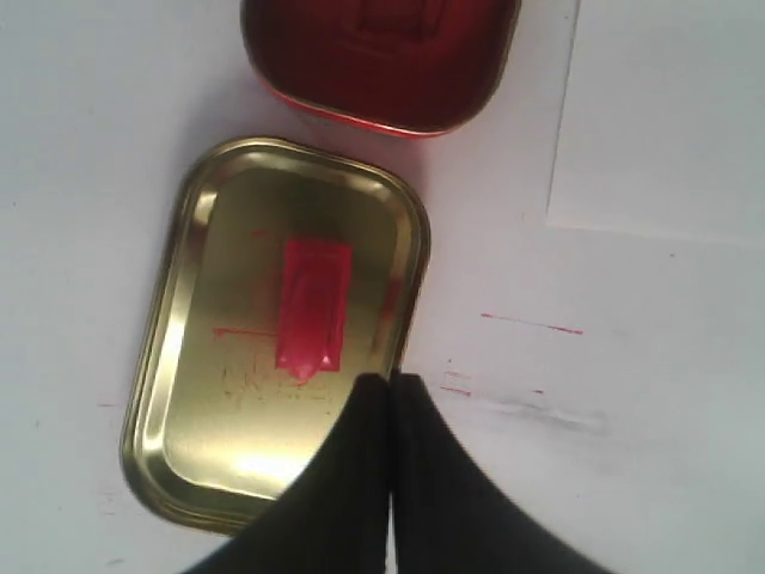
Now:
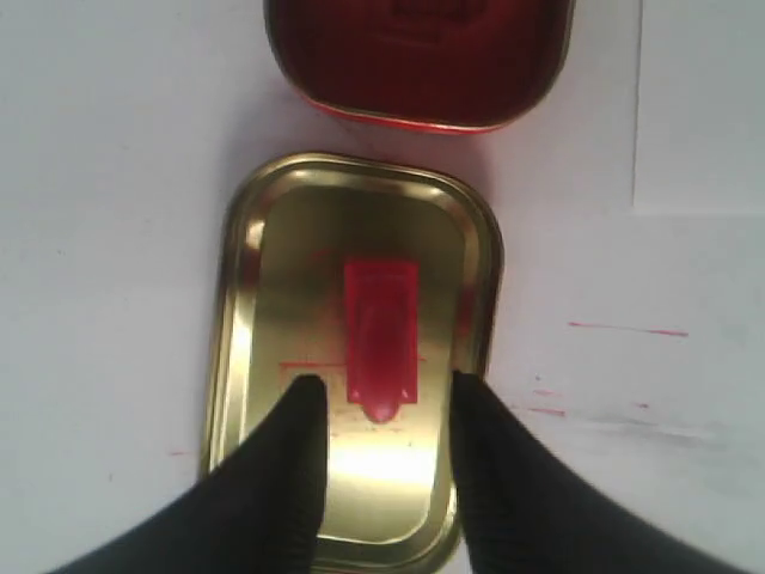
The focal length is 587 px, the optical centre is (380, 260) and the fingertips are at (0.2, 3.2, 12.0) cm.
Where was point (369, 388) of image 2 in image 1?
[296, 353]
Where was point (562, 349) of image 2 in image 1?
[473, 337]
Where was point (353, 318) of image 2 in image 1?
[287, 289]
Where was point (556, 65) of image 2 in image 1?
[490, 88]
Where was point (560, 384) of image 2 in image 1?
[468, 367]
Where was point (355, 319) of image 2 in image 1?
[289, 290]
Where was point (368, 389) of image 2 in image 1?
[294, 354]
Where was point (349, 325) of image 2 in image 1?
[283, 296]
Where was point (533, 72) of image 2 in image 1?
[473, 91]
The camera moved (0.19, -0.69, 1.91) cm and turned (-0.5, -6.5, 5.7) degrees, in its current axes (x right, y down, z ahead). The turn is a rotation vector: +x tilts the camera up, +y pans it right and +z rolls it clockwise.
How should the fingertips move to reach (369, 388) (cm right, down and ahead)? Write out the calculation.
Match in image 1: (296, 353)
Lens distortion: small
With the camera's turn undone = (296, 353) rotated by (0.5, 6.5, -5.7) degrees = (372, 351)
Parallax in y = 351 - 388 = -37 px
Pixels from centre = 351 - 260 = 91 px
Depth = (focal length * move down - pixels from centre * move ahead) / parallax = (587 * (-0.69) - 91 * 1.91) / (-37) = (-405.03 - 173.81) / (-37) = -578.84 / (-37) = 15.6 cm
Right of the camera = (x - centre x) * depth / focal length = (369 - 380) * 15.6 / 587 = -0.3 cm
Down from the camera = (y - centre y) * depth / focal length = (388 - 260) * 15.6 / 587 = 3.4 cm
Offset = (right, down, depth) - fingertips = (-0.3, 3.4, 15.6) - (0.2, 3.2, 12.0) = (-0.5, 0.2, 3.6) cm
Between the fingers? no
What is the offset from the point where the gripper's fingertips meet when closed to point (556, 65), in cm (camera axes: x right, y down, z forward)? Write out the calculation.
Match in image 1: (490, 88)
Lens distortion: small, but the parallax is too slight for a reliable depth
Depth by eye ~ 15.9 cm
Right of the camera = (x - centre x) * depth / focal length = (556 - 380) * 15.9 / 587 = 4.8 cm
Down from the camera = (y - centre y) * depth / focal length = (65 - 260) * 15.9 / 587 = -5.3 cm
Offset = (right, down, depth) - fingertips = (4.8, -5.3, 15.9) - (0.2, 3.2, 12.0) = (4.6, -8.5, 3.9) cm
Between the fingers? no
